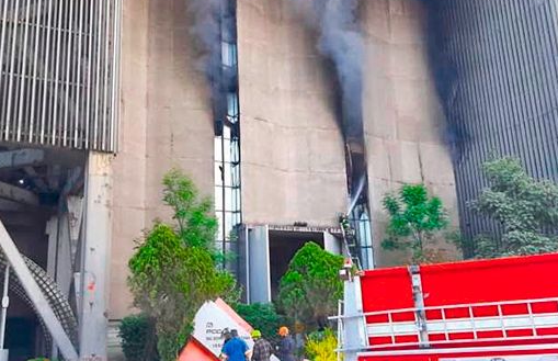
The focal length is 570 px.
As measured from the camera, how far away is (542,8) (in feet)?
97.6

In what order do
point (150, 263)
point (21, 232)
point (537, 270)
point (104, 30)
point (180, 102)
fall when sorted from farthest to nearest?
point (180, 102) > point (21, 232) > point (104, 30) > point (150, 263) > point (537, 270)

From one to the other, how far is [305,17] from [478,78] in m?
10.8

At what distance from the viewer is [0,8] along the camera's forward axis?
16.8 m

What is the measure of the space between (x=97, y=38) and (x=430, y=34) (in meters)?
25.4

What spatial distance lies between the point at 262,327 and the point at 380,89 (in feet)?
58.0

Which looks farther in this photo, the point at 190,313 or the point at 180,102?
the point at 180,102

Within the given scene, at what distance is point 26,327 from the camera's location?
24097mm

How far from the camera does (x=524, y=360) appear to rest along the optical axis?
23.3 ft

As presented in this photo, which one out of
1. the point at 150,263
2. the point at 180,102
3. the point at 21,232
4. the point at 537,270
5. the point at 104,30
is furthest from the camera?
the point at 180,102

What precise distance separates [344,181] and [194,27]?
11843 mm

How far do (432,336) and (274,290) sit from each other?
918 inches

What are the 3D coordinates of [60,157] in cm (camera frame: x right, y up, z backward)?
(-684, 72, -1755)

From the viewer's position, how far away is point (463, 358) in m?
7.40

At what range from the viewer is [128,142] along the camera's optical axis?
90.1ft

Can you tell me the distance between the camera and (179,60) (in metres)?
30.1

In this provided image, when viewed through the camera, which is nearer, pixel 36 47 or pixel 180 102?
pixel 36 47

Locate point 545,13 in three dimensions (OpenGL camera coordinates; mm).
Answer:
(13650, 8547, -29578)

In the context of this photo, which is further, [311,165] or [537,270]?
[311,165]

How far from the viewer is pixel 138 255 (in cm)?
1554

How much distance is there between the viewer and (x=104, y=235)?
653 inches

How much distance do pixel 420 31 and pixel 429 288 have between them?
32.1 metres

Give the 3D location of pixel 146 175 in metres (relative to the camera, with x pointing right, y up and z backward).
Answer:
(-6.57, 0.27, -27.89)
